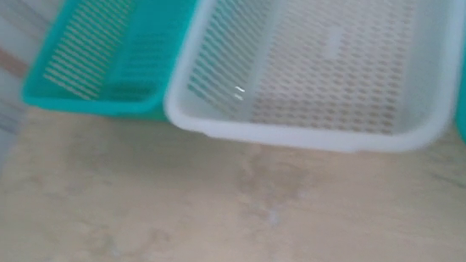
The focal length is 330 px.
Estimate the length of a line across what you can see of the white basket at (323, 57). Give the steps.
True span ~ 26.6 cm
Opposite edges: (180, 58), (461, 58)
Span in pixels = 461 - 180 = 281 px
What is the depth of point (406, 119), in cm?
34.9
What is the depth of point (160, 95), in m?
0.355
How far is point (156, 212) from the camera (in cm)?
43.7
